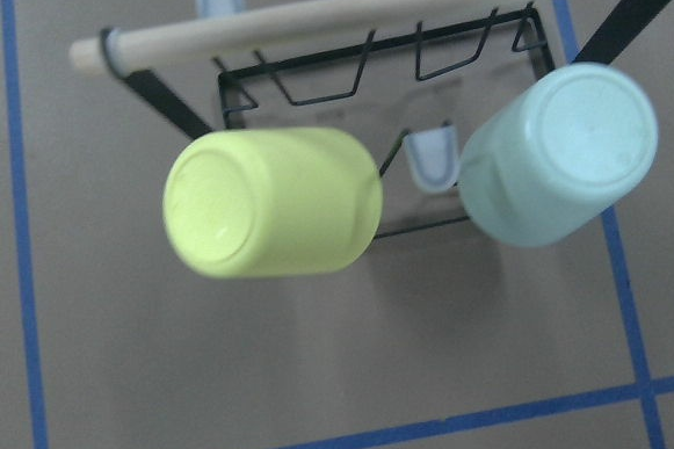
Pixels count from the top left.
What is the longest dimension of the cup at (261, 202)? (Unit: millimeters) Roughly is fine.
105
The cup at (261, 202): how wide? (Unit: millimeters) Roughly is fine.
62
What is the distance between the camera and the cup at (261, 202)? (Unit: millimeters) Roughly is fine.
209
